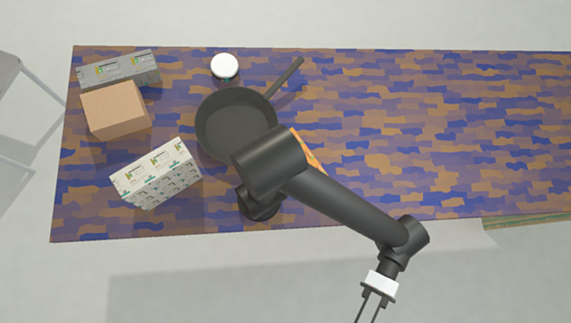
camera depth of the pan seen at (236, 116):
100.4 cm.
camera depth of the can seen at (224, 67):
101.0 cm.
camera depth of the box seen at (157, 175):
73.8 cm.
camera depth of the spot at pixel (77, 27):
197.6 cm.
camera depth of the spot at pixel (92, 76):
91.9 cm.
